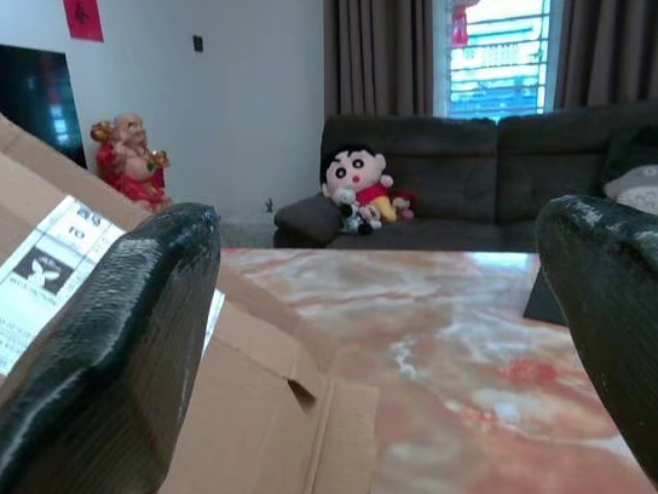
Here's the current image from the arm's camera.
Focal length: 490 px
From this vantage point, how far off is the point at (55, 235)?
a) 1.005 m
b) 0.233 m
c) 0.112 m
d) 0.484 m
b
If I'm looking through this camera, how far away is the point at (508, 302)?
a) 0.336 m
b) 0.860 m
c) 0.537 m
c
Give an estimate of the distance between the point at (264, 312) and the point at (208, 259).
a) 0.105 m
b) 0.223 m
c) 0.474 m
b
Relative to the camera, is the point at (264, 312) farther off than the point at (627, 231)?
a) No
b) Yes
b
